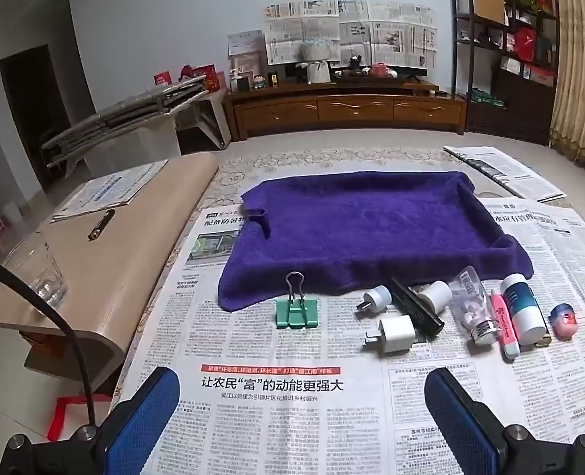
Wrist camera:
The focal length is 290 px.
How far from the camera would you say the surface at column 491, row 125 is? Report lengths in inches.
76.5 in
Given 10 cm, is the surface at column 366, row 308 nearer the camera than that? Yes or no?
no
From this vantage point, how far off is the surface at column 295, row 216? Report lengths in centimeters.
42.8 cm
